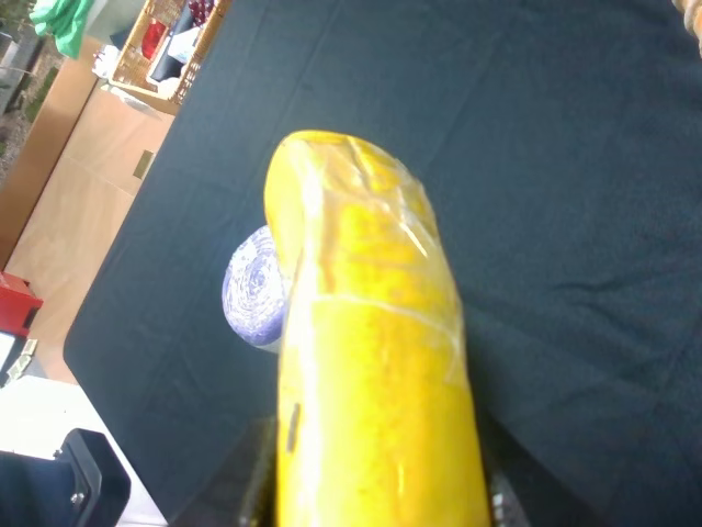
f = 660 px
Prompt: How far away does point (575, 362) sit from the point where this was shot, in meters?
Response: 0.326

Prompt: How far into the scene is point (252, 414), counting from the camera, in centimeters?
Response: 48.9

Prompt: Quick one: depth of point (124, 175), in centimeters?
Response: 300.6

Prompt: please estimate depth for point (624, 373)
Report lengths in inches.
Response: 12.2

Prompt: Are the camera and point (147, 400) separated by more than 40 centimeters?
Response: yes

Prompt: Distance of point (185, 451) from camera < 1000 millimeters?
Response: yes

